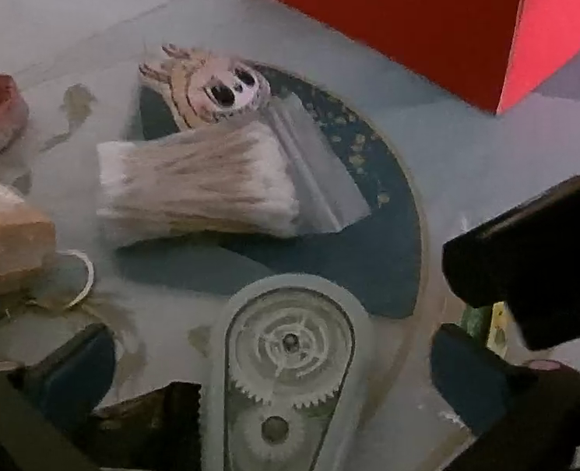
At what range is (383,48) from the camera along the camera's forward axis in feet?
0.902

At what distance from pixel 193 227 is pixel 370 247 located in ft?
0.200

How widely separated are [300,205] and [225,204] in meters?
0.025

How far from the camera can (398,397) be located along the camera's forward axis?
0.167 meters

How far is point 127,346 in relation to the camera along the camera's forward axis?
18.0 centimetres

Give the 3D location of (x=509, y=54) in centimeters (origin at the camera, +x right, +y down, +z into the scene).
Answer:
(9.0, -7.3, 22.0)

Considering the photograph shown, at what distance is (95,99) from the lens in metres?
0.264

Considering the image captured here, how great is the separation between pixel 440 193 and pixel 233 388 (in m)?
0.121

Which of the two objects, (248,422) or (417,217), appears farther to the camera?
(417,217)

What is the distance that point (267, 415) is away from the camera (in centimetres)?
13.2

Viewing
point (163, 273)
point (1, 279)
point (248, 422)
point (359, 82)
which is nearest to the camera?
point (248, 422)

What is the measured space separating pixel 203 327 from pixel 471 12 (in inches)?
6.37

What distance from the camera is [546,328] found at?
11.7cm

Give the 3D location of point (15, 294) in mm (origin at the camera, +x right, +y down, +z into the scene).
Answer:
(-96, 22, 191)

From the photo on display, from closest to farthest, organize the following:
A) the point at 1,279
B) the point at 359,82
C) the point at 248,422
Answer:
the point at 248,422, the point at 1,279, the point at 359,82

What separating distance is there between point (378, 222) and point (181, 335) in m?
0.080

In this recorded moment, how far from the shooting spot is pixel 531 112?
246 mm

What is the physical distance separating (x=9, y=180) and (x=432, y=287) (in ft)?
0.582

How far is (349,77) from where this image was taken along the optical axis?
267mm

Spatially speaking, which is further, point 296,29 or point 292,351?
point 296,29

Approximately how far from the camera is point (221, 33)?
0.968 ft

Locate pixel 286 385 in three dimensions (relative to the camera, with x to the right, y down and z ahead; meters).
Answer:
(-0.001, 0.035, 0.134)

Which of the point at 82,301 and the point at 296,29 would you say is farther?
the point at 296,29
